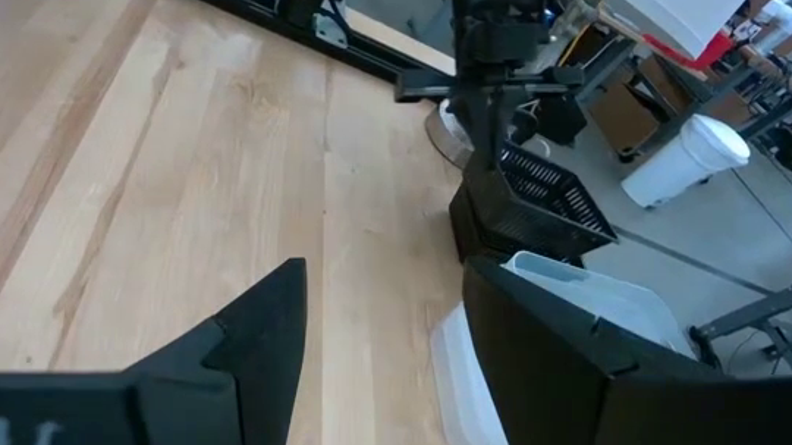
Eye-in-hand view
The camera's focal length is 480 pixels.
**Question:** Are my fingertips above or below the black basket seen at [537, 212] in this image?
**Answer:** Below.

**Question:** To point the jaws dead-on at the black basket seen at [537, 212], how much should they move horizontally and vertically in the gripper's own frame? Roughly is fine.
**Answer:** Right by 19 cm and down by 13 cm.

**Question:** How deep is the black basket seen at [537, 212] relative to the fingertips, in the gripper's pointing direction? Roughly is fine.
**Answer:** 34 cm.

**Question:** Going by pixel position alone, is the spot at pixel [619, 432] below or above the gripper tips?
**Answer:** Below.

